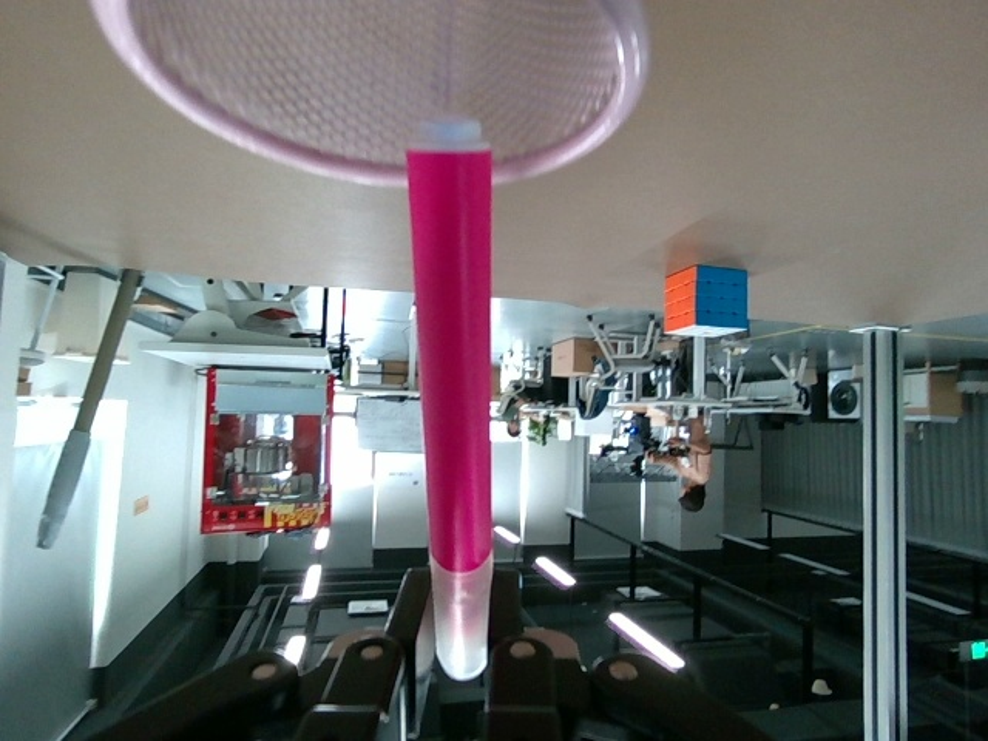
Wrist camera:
spatial distance the cube at (706, 300) to the pink marker at (451, 388) (m) ... 0.50
the cube at (706, 300) z distance from camera (m) ... 0.57
